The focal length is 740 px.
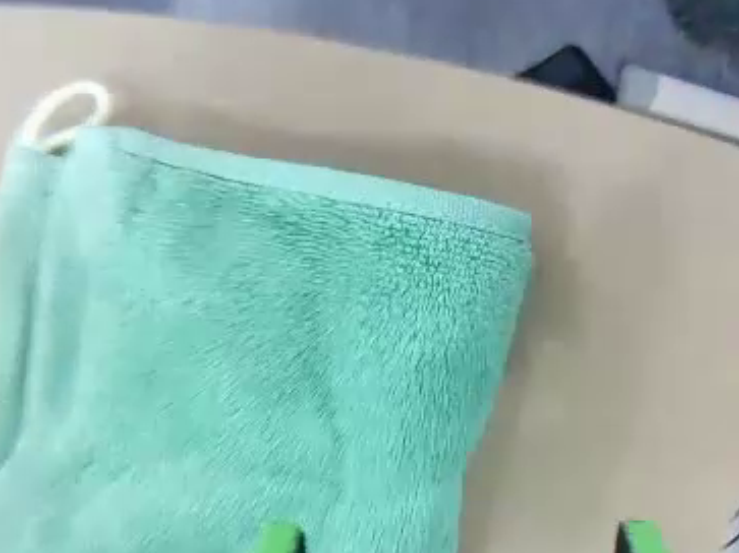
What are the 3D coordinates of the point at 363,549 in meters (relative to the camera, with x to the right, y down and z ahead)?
(-0.003, 0.076, 0.198)

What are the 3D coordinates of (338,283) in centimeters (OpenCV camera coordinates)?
(-0.8, 0.2, 19.7)

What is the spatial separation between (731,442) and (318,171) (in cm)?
14.4

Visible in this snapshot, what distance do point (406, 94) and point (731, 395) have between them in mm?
132

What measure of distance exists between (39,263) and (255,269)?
0.08 meters

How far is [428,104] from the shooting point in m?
0.21

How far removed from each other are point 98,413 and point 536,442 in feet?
0.44

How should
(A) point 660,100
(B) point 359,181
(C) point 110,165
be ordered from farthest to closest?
(A) point 660,100
(C) point 110,165
(B) point 359,181

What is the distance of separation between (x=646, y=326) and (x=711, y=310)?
2.0cm

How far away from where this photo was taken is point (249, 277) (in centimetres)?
20.5

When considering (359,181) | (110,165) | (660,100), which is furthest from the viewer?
(660,100)

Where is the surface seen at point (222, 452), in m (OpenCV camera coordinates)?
(-0.043, 0.050, 0.208)

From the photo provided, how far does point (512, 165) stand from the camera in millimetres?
211

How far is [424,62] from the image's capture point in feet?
0.71

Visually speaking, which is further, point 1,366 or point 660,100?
point 660,100

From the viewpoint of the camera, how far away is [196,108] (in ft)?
0.76

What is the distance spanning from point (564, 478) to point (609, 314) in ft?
0.17

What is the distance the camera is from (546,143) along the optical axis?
0.684 ft

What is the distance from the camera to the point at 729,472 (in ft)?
0.65

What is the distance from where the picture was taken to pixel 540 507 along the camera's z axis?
0.692 feet

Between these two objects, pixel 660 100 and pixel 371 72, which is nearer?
pixel 371 72

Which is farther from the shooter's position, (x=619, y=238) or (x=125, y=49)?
(x=125, y=49)

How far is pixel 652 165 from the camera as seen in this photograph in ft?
0.66
